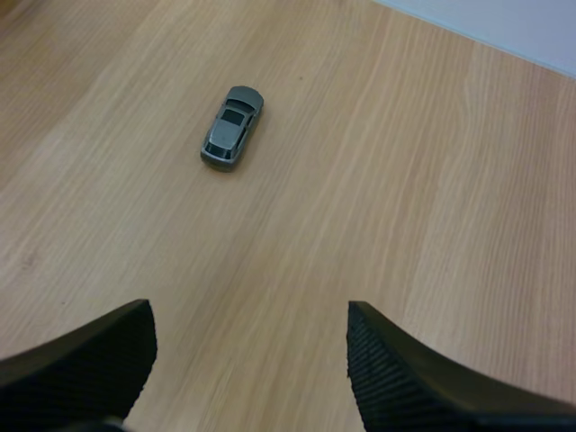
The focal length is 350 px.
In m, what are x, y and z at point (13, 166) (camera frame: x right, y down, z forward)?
(-0.183, -0.035, 0.228)

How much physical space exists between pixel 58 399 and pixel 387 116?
0.270m

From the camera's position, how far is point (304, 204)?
0.794 feet

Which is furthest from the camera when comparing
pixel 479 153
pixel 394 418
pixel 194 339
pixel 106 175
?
pixel 479 153

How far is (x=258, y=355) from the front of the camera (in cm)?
20.4

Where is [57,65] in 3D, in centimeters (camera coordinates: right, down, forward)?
(-17.6, -11.7, 26.1)

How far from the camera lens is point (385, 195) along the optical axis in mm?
252

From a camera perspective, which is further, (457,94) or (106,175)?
(457,94)

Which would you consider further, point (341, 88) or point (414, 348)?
point (341, 88)

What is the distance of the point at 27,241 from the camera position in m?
0.212

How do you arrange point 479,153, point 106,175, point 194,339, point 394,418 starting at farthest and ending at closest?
1. point 479,153
2. point 106,175
3. point 194,339
4. point 394,418

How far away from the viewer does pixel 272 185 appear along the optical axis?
0.245m

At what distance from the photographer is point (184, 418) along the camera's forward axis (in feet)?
0.619

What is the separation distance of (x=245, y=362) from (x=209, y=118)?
0.172 meters

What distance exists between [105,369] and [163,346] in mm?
122

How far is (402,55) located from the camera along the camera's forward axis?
0.997 feet

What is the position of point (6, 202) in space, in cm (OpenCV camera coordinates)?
(-18.0, -1.1, 22.0)

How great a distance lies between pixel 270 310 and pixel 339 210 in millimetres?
83

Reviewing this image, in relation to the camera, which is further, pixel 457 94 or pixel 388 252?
pixel 457 94

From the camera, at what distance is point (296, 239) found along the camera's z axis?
0.762 ft

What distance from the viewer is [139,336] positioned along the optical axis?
0.345ft

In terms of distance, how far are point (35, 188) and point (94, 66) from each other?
0.348 feet

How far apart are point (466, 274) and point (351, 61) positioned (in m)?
0.193
